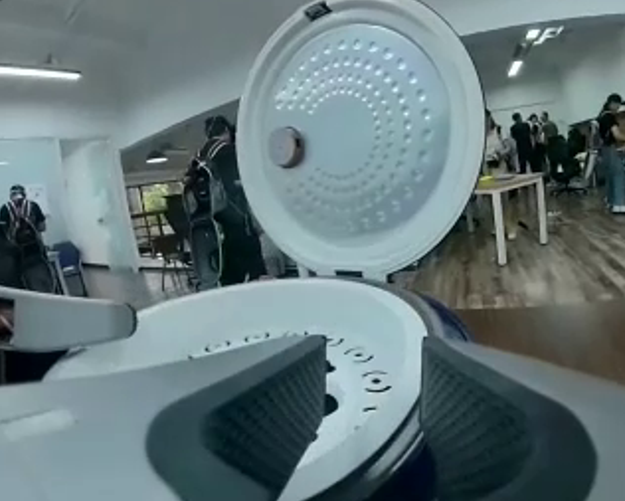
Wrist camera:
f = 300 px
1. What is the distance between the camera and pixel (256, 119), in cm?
about 30.5 centimetres
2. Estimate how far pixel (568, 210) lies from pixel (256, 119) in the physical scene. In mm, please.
about 4554 millimetres
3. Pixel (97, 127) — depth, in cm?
about 430.7 centimetres
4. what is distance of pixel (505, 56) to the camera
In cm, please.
about 331.1 centimetres
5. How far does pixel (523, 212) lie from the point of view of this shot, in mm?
about 3121 millimetres
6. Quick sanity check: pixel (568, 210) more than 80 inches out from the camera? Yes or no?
yes
